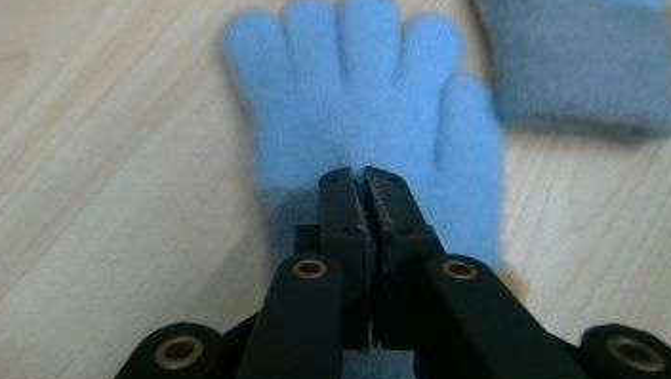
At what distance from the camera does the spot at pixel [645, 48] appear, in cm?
14.3cm.
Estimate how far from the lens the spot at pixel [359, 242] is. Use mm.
78mm.
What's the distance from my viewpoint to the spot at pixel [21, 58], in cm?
12.4cm.
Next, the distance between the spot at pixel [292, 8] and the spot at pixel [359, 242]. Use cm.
8.7cm.
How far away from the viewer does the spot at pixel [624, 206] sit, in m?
0.136m.
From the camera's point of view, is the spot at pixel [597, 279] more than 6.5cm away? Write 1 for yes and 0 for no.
1
